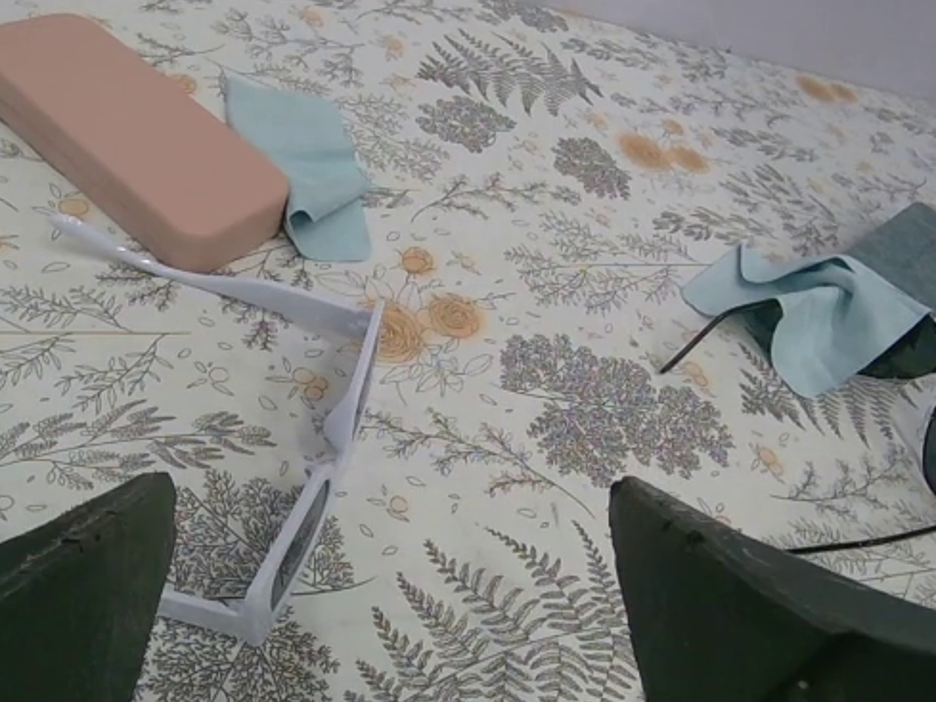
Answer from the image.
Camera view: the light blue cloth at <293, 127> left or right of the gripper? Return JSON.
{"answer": "left"}
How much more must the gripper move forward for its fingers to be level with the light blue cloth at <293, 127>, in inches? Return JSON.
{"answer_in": 12.3}
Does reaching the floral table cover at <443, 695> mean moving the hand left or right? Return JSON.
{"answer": "right"}
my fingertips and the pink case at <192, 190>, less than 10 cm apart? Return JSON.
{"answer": false}
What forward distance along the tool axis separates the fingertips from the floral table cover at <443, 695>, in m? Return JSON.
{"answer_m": 0.011}
